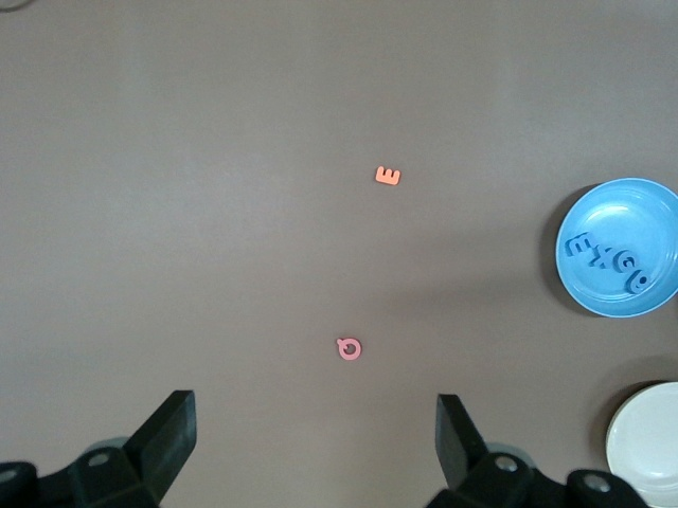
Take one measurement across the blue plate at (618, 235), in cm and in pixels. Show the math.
Physical size ≈ 19.6 cm
Opposite edges: (617, 180), (617, 316)
Size in pixels = 316 - 180 = 136 px
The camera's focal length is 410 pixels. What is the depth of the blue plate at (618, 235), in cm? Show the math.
Distance from the camera = focal length · physical size / size in pixels = 410 · 19.6 / 136 = 59.1 cm
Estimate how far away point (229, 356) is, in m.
0.62
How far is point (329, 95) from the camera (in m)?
0.58
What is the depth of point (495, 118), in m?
0.58
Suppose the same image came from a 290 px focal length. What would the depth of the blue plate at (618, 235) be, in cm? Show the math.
Distance from the camera = focal length · physical size / size in pixels = 290 · 19.6 / 136 = 41.8 cm
